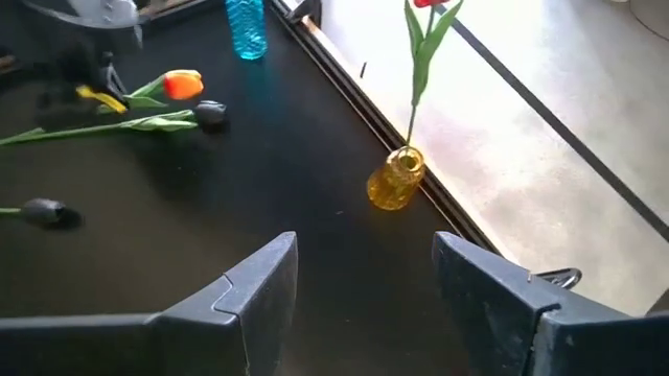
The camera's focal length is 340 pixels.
Q1. Is the yellow vase @ (396, 181) positioned less than 80 cm from the arm's fingertips?
[A] Yes
[B] No
A1. A

